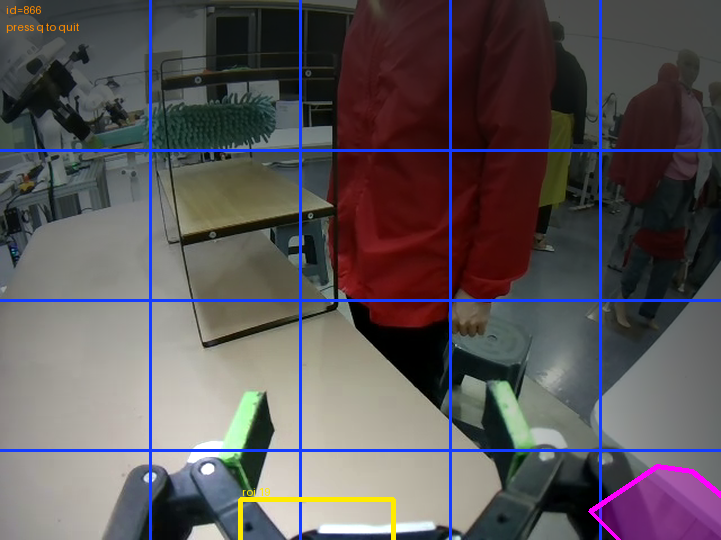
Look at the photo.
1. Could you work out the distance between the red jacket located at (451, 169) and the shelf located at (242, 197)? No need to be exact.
About 12 in, straight-line.
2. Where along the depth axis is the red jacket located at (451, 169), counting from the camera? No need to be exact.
It's 22 in away.
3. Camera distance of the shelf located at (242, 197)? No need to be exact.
Roughly 22 in from the viewpoint.
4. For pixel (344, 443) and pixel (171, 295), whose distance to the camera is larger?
Pixel (171, 295) is farther.
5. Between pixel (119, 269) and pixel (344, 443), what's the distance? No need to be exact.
About 23 in apart.
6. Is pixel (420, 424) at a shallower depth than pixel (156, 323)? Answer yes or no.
Yes.
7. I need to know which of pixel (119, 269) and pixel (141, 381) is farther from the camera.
My answer is pixel (119, 269).
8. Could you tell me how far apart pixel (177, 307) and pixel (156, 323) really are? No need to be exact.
About 2 in apart.
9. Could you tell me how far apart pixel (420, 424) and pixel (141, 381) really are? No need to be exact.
The distance is about 14 in.
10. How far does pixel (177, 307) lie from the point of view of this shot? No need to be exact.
24 in.
